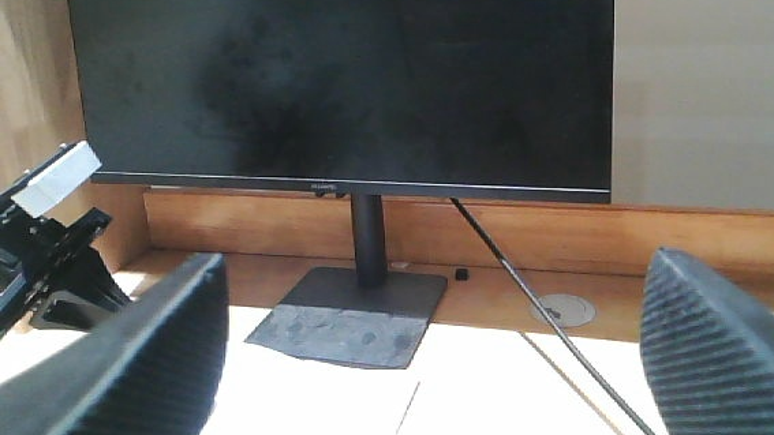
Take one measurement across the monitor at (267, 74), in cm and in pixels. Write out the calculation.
True span ~ 53.9 cm
Opposite edges: (81, 93), (611, 40)
Span in pixels = sqrt((611 - 81)**2 + (93 - 40)**2) = 533 px
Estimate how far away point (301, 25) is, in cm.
63.4
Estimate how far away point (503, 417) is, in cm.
57.0
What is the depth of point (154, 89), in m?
0.69
